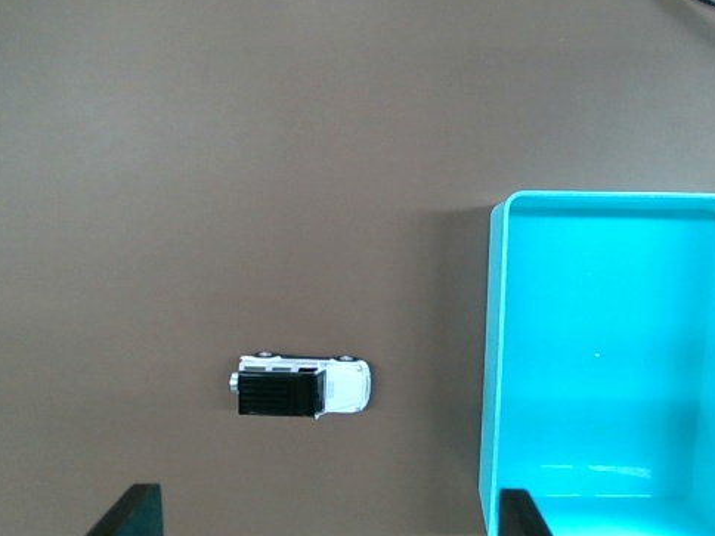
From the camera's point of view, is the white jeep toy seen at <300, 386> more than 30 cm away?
Yes

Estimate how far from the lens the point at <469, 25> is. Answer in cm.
53.2 cm

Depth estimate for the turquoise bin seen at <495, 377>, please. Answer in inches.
18.6 in

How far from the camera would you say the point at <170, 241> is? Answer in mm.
561 mm

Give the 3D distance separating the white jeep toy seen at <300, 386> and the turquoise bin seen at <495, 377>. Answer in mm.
174 mm

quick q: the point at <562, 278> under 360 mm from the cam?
No

